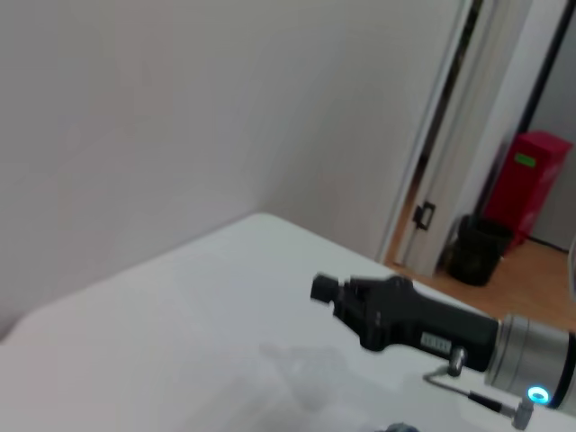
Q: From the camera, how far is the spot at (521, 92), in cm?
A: 225.8cm
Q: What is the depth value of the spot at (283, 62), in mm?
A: 694mm
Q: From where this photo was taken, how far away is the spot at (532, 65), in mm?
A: 2220mm
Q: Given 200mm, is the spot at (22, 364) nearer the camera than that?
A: No
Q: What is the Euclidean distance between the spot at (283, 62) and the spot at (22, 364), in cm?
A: 45.3cm
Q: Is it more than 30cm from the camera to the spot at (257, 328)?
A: Yes
